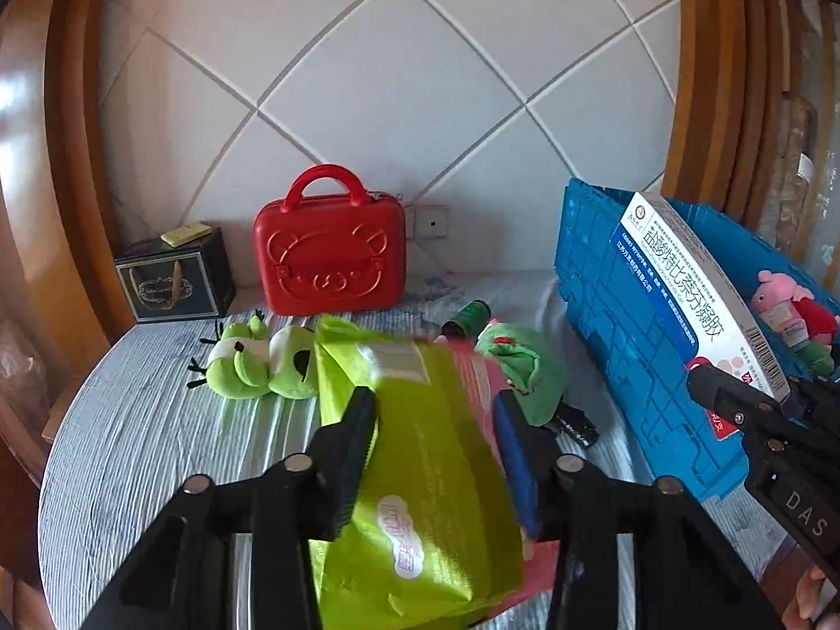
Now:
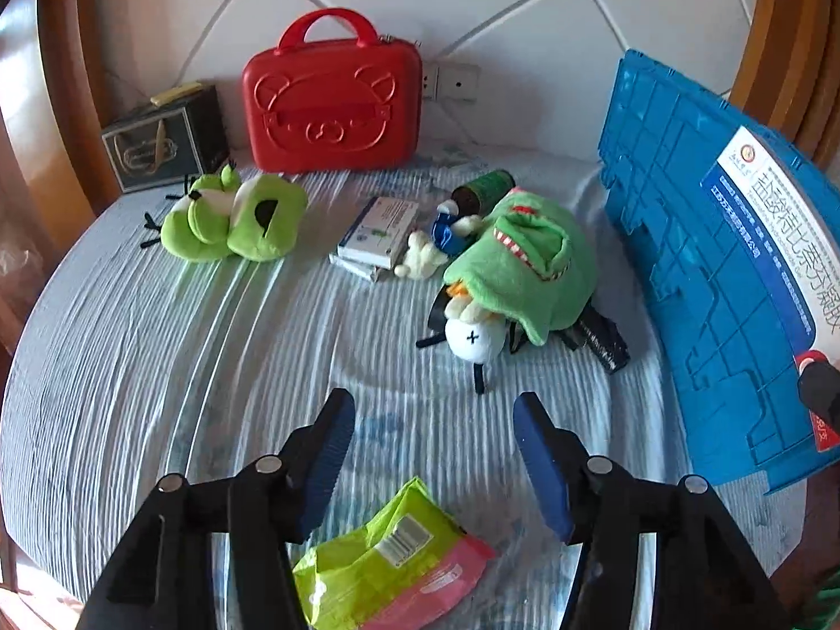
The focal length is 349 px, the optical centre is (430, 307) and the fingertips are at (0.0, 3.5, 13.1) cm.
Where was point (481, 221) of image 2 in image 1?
[470, 353]
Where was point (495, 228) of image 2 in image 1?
[482, 359]
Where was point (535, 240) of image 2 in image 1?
[514, 364]
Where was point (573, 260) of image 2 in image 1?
[545, 371]
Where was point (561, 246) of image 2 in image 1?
[534, 366]
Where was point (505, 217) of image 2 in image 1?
[489, 350]
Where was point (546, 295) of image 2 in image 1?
[527, 404]
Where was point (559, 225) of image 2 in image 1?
[531, 349]
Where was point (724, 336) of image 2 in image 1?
[662, 405]
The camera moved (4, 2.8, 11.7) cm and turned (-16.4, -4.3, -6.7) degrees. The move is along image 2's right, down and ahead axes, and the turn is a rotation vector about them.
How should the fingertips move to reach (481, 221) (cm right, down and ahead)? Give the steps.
Same point in image 1: (470, 353)
Lens distortion: too large to triangulate
Depth by eye ≈ 33.6 cm
Right of the camera ≈ 5.1 cm
Down from the camera ≈ -8.5 cm
Offset = (right, down, depth) - fingertips = (5.1, -8.5, 33.6) - (0.0, 3.5, 13.1) = (5.1, -12.0, 20.5) cm
If I closed now, would that point be between the fingertips? no
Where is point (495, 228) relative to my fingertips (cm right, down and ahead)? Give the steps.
Same point in image 1: (482, 359)
Lens distortion: too large to triangulate
Depth by eye ≈ 30.7 cm
Right of the camera ≈ 5.9 cm
Down from the camera ≈ -7.1 cm
Offset = (right, down, depth) - fingertips = (5.9, -7.1, 30.7) - (0.0, 3.5, 13.1) = (5.9, -10.6, 17.6) cm
If I closed now, would that point be between the fingertips? no
